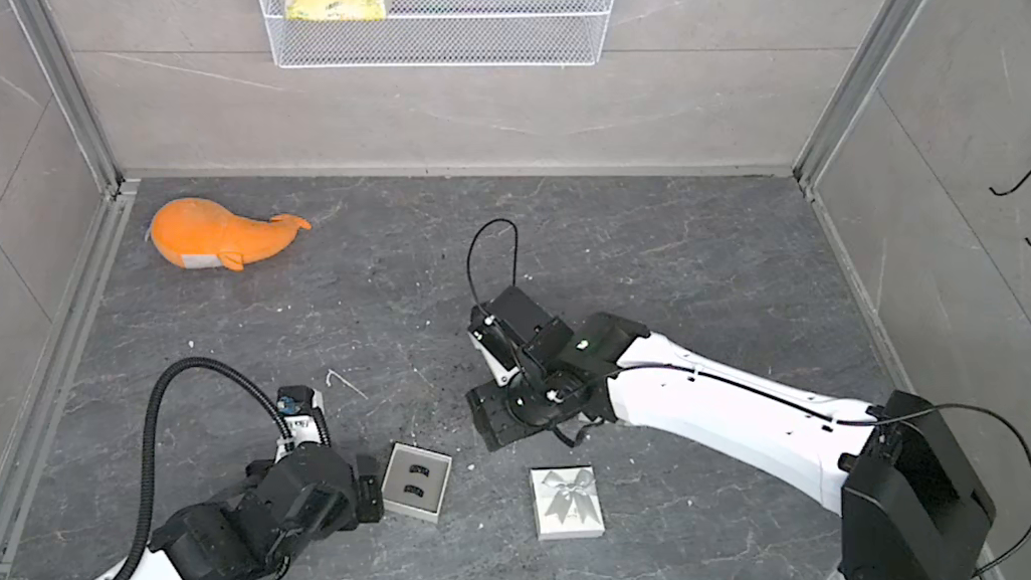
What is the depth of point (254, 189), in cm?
121.2
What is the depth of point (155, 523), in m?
0.870
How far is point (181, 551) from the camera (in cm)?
57.0
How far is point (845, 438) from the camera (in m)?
0.472
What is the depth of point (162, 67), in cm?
109.6
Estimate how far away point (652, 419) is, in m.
0.579
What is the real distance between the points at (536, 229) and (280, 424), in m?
0.576
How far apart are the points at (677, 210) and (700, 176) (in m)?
0.105
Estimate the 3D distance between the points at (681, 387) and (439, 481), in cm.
41.3
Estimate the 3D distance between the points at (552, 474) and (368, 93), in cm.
62.5
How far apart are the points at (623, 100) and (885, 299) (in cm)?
49.6
